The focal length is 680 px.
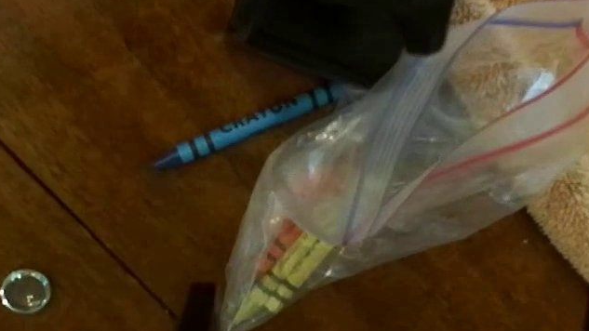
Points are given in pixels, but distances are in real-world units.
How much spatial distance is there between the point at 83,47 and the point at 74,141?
0.035m

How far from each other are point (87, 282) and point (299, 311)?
0.090 metres

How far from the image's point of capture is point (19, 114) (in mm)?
254

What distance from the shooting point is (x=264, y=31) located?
214 mm

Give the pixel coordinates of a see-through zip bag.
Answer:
(469,126)

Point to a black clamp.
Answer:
(320, 6)

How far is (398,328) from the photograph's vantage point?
30.7 centimetres

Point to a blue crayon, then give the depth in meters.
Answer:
[255,126], 0.269 meters

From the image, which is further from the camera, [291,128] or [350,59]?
[291,128]

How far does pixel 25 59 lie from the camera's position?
25.1 centimetres

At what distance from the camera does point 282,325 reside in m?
0.294

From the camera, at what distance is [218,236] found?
280mm

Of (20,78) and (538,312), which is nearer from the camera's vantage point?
(20,78)

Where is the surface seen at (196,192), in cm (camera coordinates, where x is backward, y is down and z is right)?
(-27.4, 1.1, -3.9)

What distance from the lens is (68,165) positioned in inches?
10.30

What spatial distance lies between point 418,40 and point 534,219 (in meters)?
0.172

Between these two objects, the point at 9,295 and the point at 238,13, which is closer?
the point at 238,13

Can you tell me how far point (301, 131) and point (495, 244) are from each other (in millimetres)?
109

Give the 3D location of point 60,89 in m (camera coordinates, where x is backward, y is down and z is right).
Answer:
(-0.256, -0.028, -0.088)

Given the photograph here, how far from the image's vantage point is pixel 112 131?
263 mm
